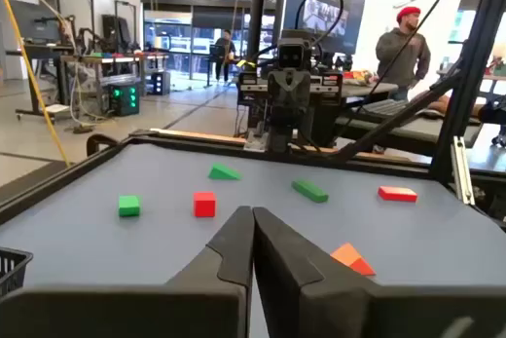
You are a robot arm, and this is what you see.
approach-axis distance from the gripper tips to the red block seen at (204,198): 33.9 cm.
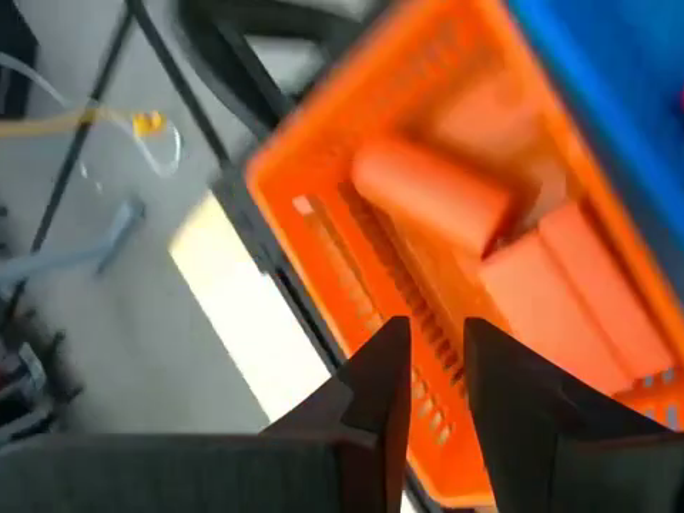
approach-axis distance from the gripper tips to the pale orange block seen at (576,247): 3.7 cm.
